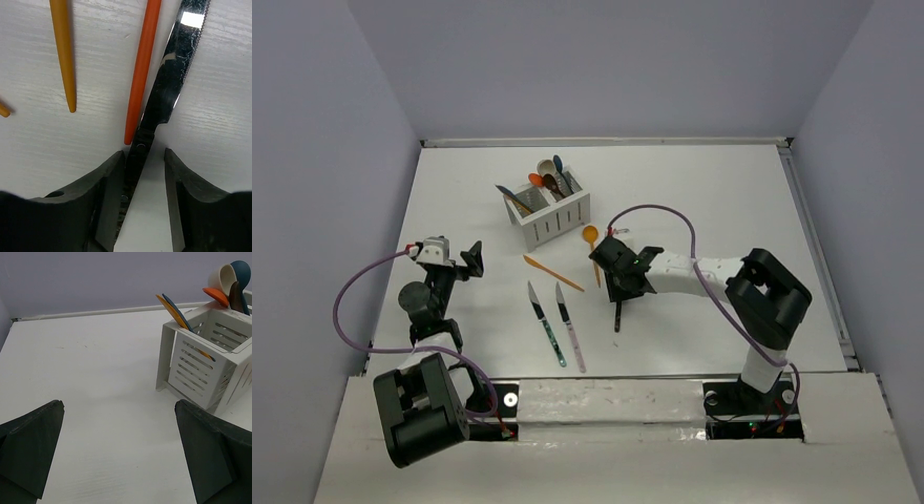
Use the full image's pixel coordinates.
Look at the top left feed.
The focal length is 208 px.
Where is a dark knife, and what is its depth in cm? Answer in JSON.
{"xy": [171, 73], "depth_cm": 12.2}
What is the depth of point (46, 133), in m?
0.14
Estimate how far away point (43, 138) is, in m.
0.15
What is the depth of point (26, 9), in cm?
11.3
